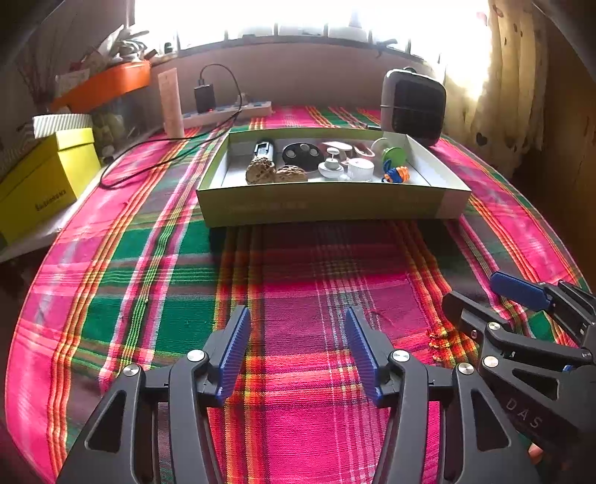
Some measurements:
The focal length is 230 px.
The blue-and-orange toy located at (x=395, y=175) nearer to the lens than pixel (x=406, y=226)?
Nope

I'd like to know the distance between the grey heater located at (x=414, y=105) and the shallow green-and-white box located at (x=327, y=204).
290 millimeters

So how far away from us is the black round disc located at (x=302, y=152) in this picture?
233 millimeters

